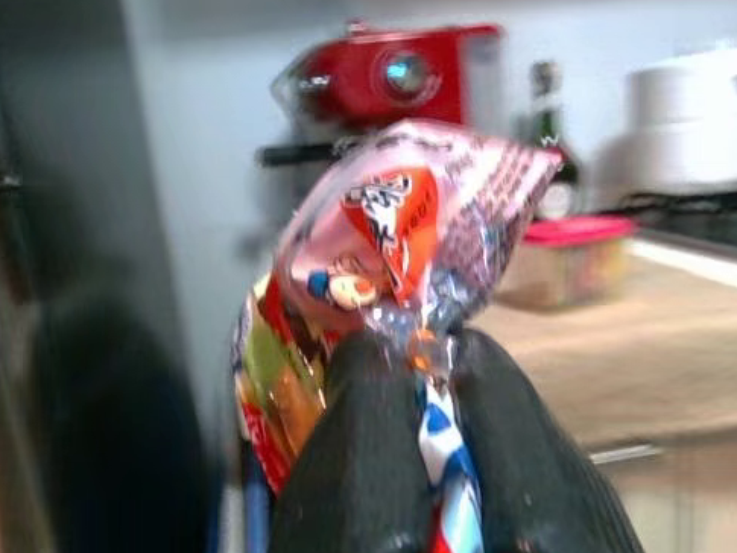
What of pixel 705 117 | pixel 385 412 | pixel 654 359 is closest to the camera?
pixel 385 412

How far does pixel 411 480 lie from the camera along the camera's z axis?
63 millimetres

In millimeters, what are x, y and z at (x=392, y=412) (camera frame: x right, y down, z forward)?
(3, 16, 70)

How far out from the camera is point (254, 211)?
0.890 meters

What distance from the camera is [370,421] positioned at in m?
0.068

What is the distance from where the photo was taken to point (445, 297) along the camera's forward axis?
0.093 m

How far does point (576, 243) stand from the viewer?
0.465 m

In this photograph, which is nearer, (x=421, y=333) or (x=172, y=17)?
(x=421, y=333)

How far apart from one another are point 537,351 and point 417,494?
36.8 cm

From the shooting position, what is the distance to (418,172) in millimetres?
101

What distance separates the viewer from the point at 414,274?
92 mm

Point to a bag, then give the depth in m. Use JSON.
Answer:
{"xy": [400, 243], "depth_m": 0.093}

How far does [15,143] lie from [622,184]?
0.838 m

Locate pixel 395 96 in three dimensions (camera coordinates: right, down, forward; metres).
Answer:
(0.031, -0.203, 0.705)

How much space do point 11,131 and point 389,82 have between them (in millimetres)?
406

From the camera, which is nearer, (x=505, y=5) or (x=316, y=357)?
(x=316, y=357)

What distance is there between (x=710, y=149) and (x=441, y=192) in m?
0.794

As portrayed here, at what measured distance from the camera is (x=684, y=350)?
42.0 cm
